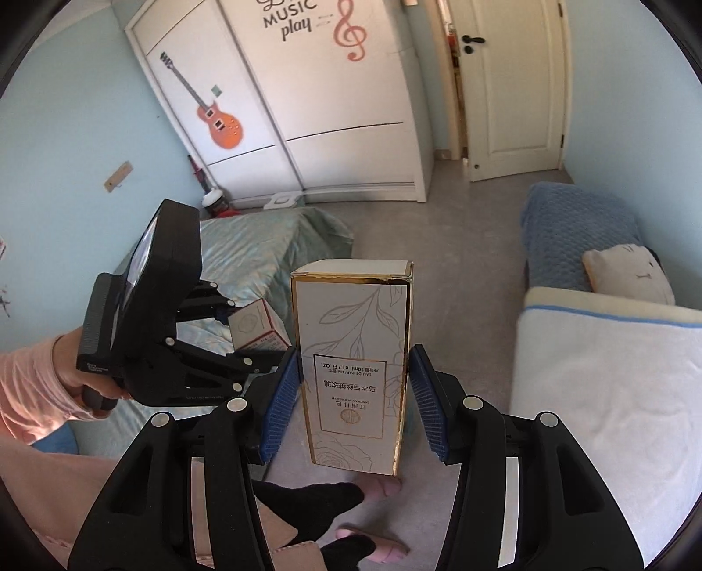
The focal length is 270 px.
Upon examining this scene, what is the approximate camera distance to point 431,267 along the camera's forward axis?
1.171 meters

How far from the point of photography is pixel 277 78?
114.2cm

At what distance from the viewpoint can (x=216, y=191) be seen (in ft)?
6.623

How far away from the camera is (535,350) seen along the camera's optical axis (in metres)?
0.207

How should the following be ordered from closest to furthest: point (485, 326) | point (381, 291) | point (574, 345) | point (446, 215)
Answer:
point (381, 291)
point (574, 345)
point (485, 326)
point (446, 215)

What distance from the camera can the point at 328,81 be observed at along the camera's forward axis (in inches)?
43.03

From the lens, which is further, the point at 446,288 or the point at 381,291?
the point at 446,288

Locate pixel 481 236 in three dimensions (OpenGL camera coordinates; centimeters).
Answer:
(60.5, 21.9, -120.5)

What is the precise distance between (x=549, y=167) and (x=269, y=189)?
2.060 metres

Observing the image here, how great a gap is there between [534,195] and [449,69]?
37.79 inches

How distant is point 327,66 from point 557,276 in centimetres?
132.6

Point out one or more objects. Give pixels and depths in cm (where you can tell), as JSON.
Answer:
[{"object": "orange electric guitar", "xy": [215, 118], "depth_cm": 147.8}, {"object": "red treble clef", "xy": [351, 29]}, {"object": "white sheet", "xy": [610, 387]}, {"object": "cat-face cushion", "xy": [627, 272]}, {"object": "pale blue wall", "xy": [57, 131]}, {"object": "panelled cream door", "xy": [513, 88], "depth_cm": 102.4}]

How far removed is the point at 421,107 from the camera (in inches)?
50.28

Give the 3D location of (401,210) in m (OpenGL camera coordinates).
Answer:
(0.249, 0.400, -1.456)

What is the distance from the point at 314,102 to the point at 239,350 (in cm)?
146.8

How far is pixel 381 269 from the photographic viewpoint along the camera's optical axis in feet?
0.355

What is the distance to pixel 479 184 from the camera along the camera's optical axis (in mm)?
1424

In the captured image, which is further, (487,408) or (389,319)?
(389,319)
